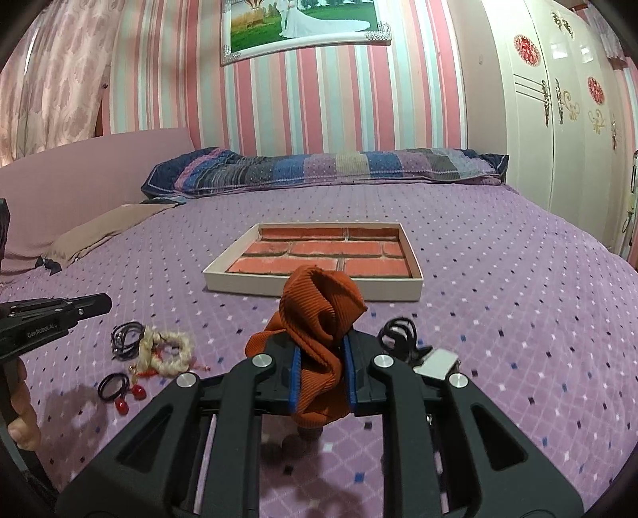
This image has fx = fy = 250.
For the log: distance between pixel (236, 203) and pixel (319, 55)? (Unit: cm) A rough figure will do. 137
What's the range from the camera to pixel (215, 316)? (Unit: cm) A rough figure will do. 31
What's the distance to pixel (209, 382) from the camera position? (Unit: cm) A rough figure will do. 7
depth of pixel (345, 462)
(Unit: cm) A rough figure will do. 13
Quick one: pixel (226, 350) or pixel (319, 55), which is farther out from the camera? pixel (319, 55)
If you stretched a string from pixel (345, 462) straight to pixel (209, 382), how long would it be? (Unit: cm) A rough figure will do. 14
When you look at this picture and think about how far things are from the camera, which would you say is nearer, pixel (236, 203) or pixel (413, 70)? pixel (236, 203)
